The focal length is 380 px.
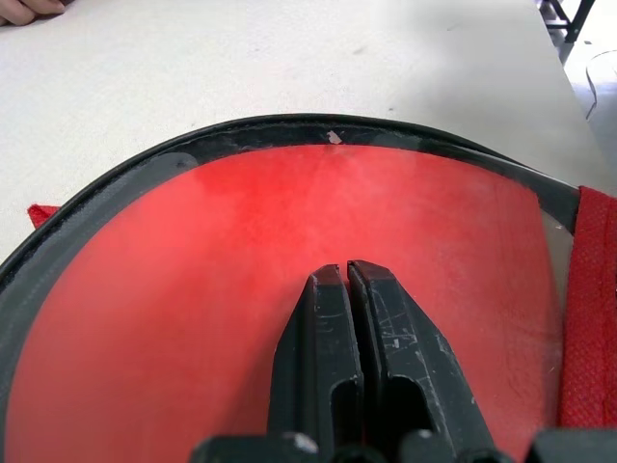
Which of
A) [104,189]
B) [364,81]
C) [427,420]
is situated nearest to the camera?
[427,420]

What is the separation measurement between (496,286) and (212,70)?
20.0cm

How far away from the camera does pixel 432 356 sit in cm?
6.4

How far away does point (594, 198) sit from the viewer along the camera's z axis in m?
0.116

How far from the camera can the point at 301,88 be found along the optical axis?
0.687ft

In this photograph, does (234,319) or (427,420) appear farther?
(234,319)

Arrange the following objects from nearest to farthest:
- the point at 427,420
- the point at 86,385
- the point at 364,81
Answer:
1. the point at 427,420
2. the point at 86,385
3. the point at 364,81

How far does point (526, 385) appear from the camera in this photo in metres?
0.088

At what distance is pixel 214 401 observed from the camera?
0.090 m

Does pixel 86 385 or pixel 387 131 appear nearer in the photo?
pixel 86 385

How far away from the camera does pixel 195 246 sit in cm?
11.9

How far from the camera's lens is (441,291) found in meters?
0.105

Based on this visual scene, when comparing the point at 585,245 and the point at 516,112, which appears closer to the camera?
the point at 585,245

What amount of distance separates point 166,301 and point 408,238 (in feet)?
0.242

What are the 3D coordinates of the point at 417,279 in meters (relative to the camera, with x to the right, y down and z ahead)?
(0.031, 0.013, 0.108)

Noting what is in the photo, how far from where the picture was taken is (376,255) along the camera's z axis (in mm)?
114

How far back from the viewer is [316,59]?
22.8cm

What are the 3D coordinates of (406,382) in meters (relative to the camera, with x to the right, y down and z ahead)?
(0.016, 0.024, 0.060)

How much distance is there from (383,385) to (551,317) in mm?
63

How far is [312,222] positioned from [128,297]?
5.9cm

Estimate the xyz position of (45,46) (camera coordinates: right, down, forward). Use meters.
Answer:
(-0.182, -0.130, 0.262)

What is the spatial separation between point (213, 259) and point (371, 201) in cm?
5.4

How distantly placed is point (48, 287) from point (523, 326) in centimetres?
13.4
